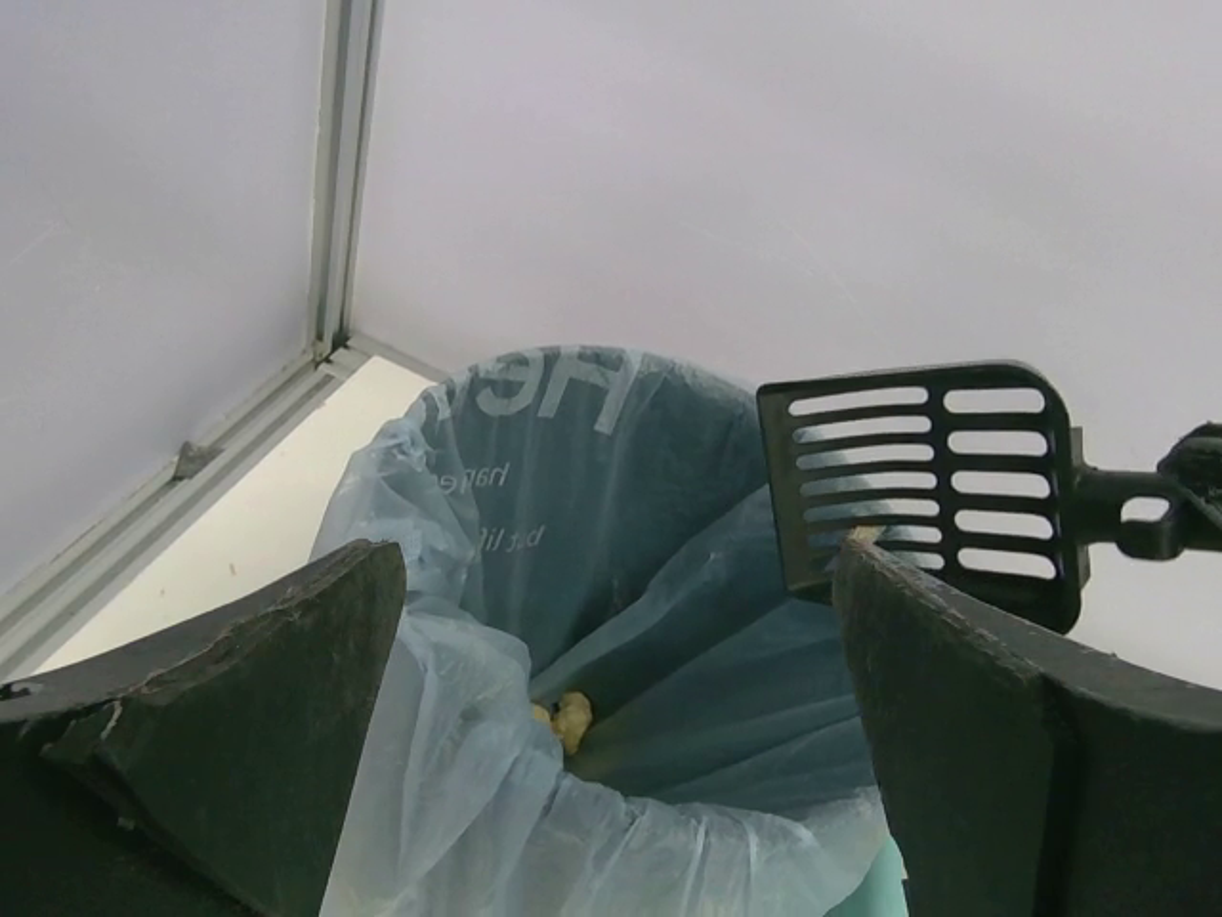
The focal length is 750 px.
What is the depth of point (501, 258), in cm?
66.9
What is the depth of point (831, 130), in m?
0.527
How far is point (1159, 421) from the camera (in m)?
0.577
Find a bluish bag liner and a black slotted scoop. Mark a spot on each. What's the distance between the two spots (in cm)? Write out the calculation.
Bluish bag liner: at (569, 495), depth ≈ 39.7 cm
Black slotted scoop: at (951, 459), depth ≈ 26.8 cm
Offset in the image plane ≈ 14.6 cm
Depth offset = 39.7 − 26.8 = 12.9 cm
Total distance = √(offset in the image plane² + depth offset²) = √(14.6² + 12.9²) = 19.5 cm
